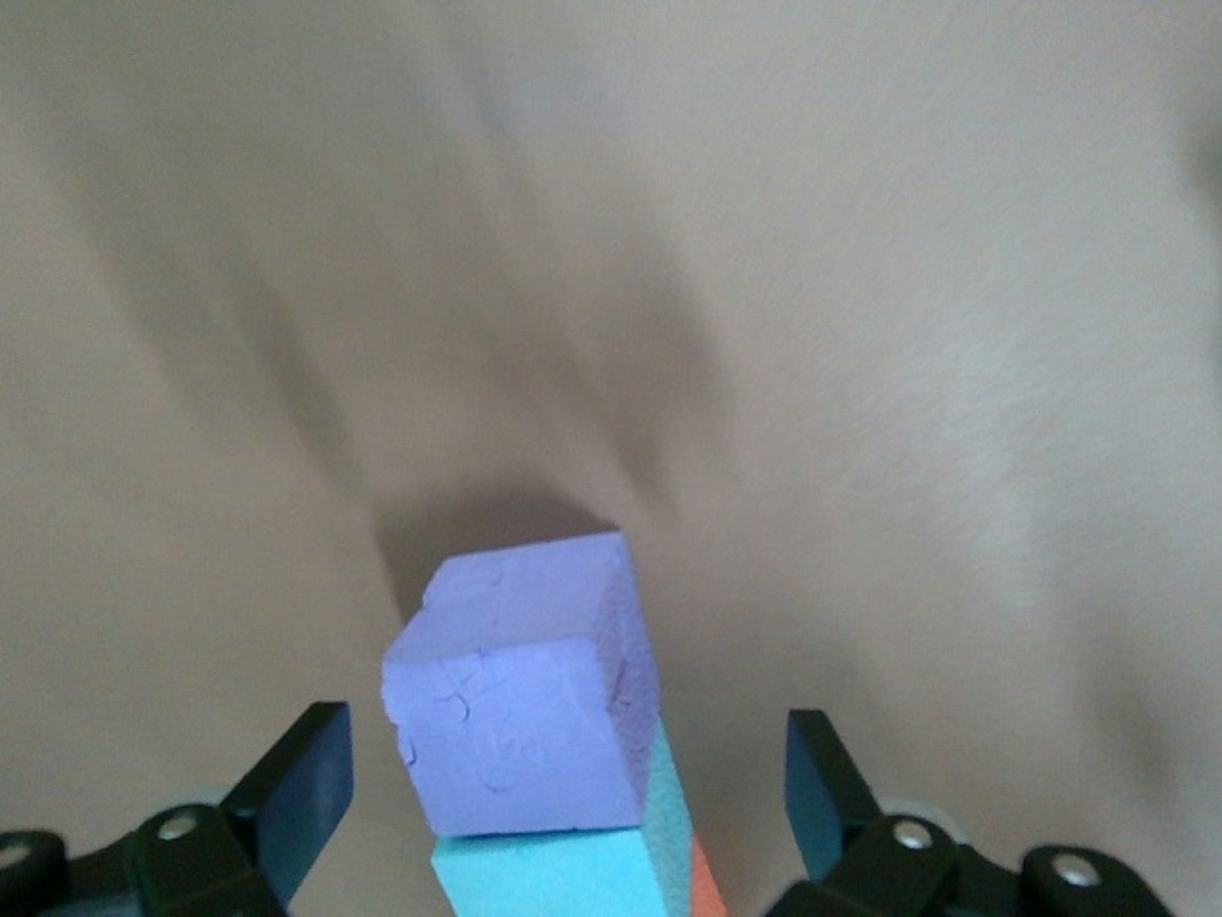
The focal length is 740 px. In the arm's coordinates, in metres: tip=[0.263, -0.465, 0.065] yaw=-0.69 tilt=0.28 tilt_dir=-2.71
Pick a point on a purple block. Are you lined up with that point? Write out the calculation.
Purple block: at (520, 682)
Spot straight below the gripper: (583, 696)
Gap right in the picture ≈ -0.015 m
Gap up in the picture ≈ 0.003 m
Picture right, in the arm's axes = (cos(yaw), sin(yaw)) = (cos(-0.69), sin(-0.69)) = (0.771, -0.637)
Picture up, in the arm's axes = (-sin(yaw), cos(yaw)) = (0.637, 0.771)
Move = gap right × picture right + gap up × picture up = -0.015 × (0.771, -0.637) + 0.003 × (0.637, 0.771) = (-0.010, 0.012) m
New position = tip + move = (0.263, -0.465) + (-0.010, 0.012) = (0.253, -0.453) m
Distance to move = √((-0.010)² + 0.012²) = 0.016 m
Lined up (within 0.02 m)? 0.016 < 0.02, so yes
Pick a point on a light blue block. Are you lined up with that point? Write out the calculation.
Light blue block: at (631, 870)
Spot straight below the gripper: (583, 696)
Gap right in the picture ≈ 0.010 m
Gap up in the picture ≈ -0.055 m
Picture right, in the arm's axes = (cos(yaw), sin(yaw)) = (cos(-0.69), sin(-0.69)) = (0.771, -0.637)
Picture up, in the arm's axes = (-sin(yaw), cos(yaw)) = (0.637, 0.771)
Move = gap right × picture right + gap up × picture up = 0.010 × (0.771, -0.637) + (-0.055) × (0.637, 0.771) = (-0.027, -0.049) m
New position = tip + move = (0.263, -0.465) + (-0.027, -0.049) = (0.236, -0.514) m
Distance to move = √((-0.027)² + (-0.049)²) = 0.056 m
Lined up (within 0.02 m)? 0.056 ≥ 0.02, so no
